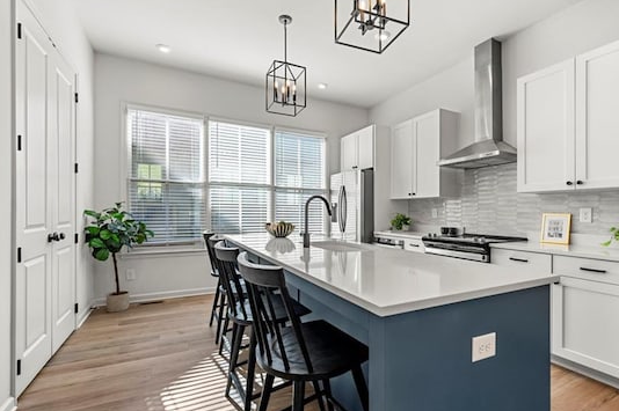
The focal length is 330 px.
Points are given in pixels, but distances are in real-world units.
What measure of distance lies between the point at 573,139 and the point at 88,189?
4785 mm

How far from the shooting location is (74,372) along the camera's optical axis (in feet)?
8.12

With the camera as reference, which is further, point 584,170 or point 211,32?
point 211,32

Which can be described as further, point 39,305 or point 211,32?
point 211,32

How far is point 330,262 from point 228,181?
11.5 ft

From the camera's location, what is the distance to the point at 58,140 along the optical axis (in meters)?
2.88

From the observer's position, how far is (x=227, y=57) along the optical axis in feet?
13.8

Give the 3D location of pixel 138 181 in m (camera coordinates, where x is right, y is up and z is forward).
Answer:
(-2.17, 0.30, 4.42)

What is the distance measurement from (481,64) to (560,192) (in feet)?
5.31

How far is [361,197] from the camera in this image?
4690 mm

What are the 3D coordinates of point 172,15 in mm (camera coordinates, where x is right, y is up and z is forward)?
(-1315, 1832, 3379)

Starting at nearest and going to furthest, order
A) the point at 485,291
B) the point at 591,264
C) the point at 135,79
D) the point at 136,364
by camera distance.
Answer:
the point at 485,291, the point at 591,264, the point at 136,364, the point at 135,79

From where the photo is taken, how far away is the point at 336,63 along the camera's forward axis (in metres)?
4.24

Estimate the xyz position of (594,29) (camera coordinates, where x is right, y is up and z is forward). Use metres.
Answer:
(2.42, 1.49, 2.71)

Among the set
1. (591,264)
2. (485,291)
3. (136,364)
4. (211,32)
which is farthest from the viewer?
(211,32)

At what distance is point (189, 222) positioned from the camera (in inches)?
184

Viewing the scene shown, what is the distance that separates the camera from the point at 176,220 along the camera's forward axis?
4609 mm

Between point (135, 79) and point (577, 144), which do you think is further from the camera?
point (135, 79)

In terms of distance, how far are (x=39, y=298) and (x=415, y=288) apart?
2657 millimetres

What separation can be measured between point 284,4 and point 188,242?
123 inches

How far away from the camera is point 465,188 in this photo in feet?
13.0

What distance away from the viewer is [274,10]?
321 centimetres

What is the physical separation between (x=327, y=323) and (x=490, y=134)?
9.60 ft
